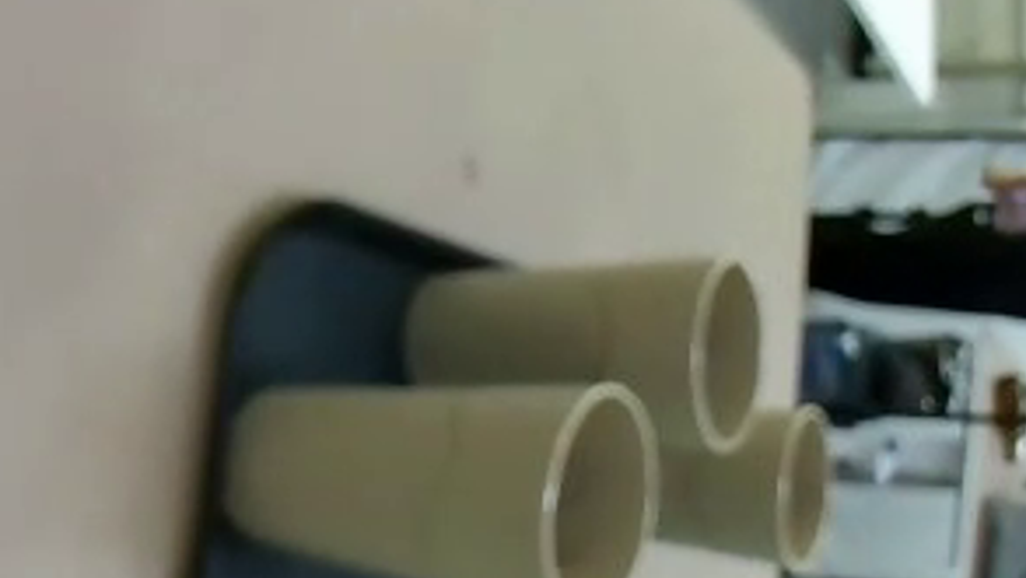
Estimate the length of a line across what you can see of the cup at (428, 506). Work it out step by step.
Physical span ≈ 17.2 cm
Endpoints: (225, 506), (653, 506)
Span in the image = 653 - 225 = 428 px
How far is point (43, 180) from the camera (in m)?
0.438
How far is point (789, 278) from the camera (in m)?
1.138
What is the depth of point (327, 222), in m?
0.566
